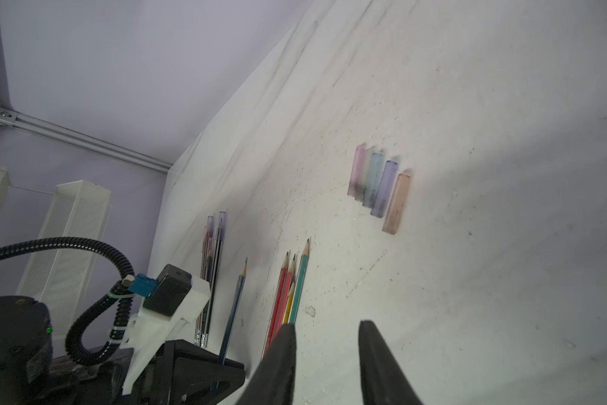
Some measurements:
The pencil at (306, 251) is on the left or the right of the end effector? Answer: Left.
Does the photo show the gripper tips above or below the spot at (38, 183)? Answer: Below.
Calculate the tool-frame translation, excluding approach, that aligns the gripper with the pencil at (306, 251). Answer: Left by 2.1 cm / down by 7.0 cm.
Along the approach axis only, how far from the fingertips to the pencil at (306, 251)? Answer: 14.0 cm.
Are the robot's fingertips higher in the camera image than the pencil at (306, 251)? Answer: No.
